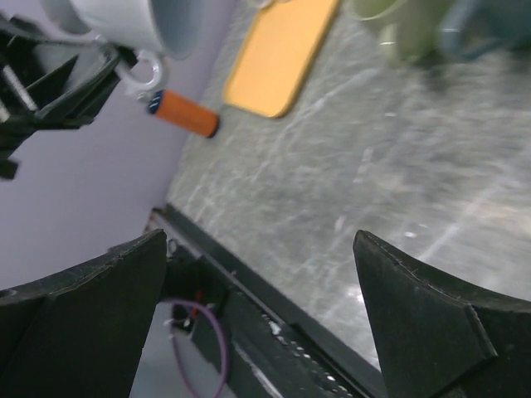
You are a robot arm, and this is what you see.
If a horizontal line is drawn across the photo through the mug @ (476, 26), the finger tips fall below it.
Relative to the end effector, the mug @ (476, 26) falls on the right.
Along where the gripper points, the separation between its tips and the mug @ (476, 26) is 19 centimeters.
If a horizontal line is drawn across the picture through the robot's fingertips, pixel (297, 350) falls below it.
